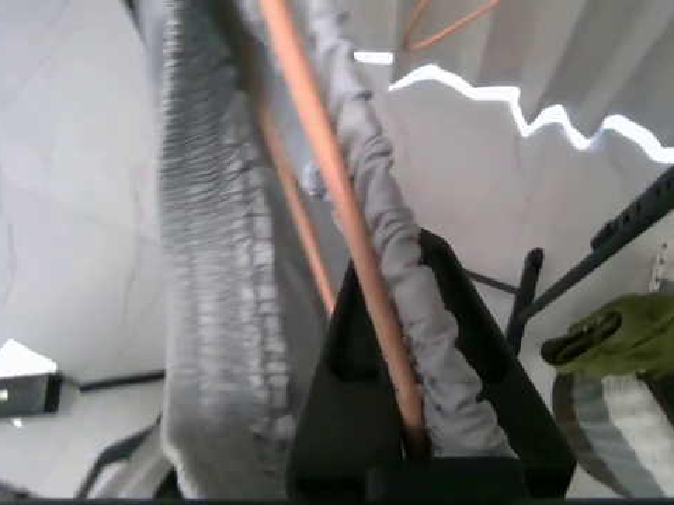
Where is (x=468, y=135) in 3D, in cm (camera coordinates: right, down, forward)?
(38.3, -34.2, 130.6)

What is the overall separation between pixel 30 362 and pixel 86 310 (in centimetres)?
17.3

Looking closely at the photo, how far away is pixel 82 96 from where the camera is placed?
1.477 meters

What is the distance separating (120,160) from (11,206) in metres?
0.323

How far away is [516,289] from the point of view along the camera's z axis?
113.5 cm

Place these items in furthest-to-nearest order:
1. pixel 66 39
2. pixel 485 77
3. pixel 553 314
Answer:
1. pixel 66 39
2. pixel 485 77
3. pixel 553 314

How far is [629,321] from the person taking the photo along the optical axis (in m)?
0.603

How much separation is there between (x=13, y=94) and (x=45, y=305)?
752 millimetres

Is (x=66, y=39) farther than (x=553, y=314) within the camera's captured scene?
Yes

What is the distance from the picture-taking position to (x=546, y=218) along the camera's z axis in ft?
3.942

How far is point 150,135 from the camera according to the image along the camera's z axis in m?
1.397

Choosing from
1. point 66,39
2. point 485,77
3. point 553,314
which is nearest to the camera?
point 553,314

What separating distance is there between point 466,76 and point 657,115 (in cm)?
53.0

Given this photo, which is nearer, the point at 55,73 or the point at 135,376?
the point at 135,376

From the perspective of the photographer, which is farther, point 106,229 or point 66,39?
point 66,39

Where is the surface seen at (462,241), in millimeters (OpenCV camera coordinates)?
(333, -28, 1188)

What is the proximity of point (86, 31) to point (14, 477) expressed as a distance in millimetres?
1372

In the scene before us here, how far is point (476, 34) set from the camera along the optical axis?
3.960 ft

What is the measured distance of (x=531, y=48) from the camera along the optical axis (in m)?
1.158

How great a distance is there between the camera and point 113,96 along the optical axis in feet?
4.819

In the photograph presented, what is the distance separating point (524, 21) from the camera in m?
1.109

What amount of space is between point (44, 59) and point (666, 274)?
187.0cm

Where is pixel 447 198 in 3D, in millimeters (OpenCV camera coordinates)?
(305, -149, 1243)
